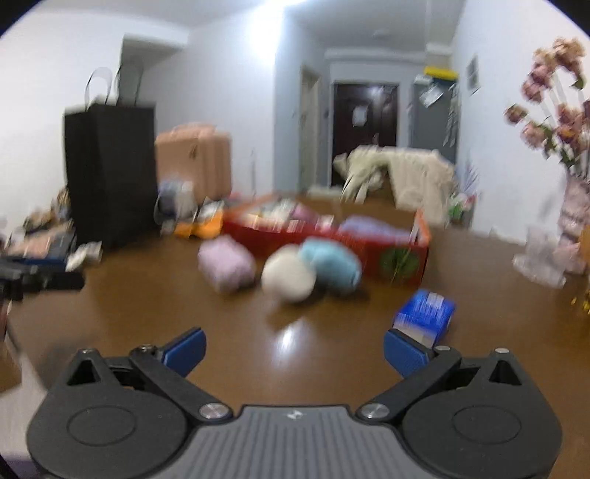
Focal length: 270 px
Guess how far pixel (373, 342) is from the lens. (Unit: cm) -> about 27.3 cm
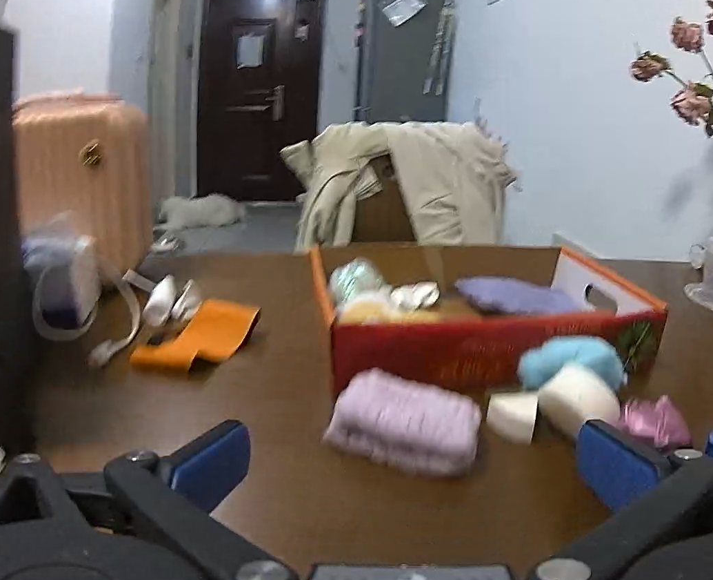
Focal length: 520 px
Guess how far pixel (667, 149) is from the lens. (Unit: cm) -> about 108.7 cm
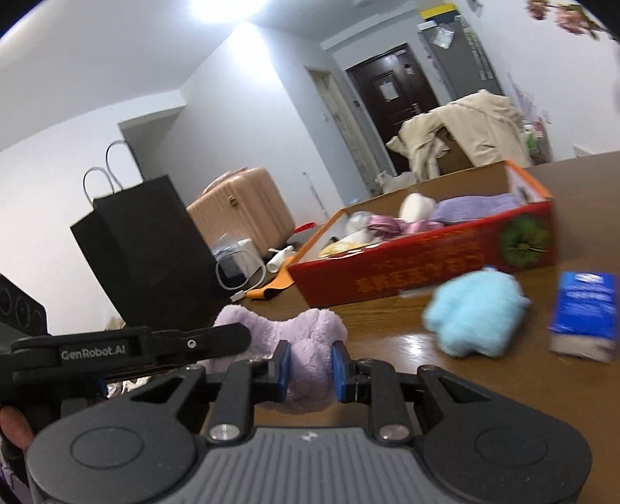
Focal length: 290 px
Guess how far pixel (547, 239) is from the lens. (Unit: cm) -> about 21.1 cm
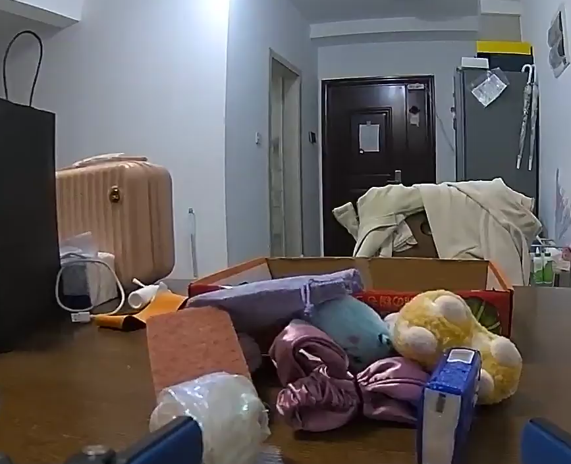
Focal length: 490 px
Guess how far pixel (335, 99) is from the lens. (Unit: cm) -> about 503.2 cm
